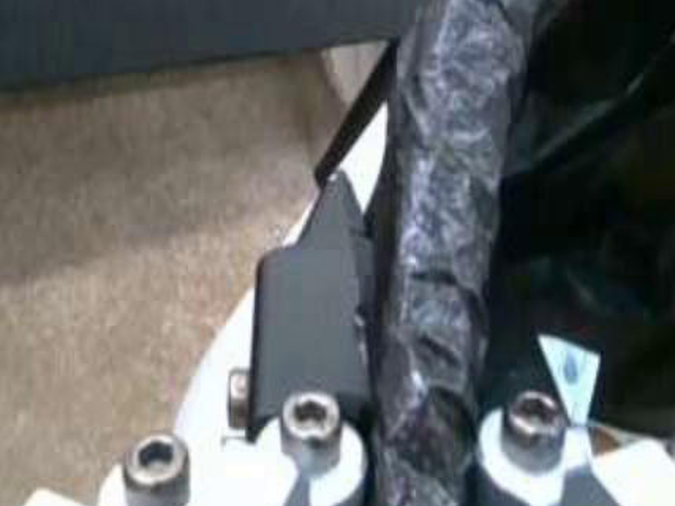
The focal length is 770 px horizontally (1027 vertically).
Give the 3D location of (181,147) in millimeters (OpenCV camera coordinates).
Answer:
(-148, -75, 721)

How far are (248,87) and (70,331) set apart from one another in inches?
12.42

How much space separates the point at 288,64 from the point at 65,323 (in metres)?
0.382

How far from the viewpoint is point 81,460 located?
536 millimetres

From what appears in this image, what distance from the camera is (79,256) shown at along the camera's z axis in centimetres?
61.0

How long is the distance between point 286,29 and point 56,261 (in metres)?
0.236

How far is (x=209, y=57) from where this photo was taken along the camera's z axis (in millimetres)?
485

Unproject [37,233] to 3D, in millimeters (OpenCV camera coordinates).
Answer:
(-238, -12, 599)

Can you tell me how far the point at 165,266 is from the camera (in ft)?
2.132

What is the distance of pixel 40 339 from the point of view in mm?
561

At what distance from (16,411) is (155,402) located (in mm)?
104

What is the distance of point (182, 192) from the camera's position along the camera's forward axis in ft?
2.285

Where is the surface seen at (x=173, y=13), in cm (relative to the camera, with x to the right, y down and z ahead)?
(-9.5, -10.3, 43.7)

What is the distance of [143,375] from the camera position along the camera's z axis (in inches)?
23.35

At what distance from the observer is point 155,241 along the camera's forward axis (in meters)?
0.657

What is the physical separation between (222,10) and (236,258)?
0.263 metres

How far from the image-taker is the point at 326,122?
0.850 m
